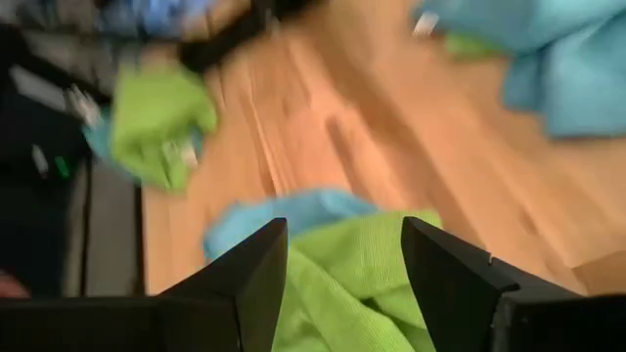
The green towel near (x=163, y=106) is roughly 13.9 centimeters across.
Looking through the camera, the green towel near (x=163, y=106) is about 46.4 centimeters away.
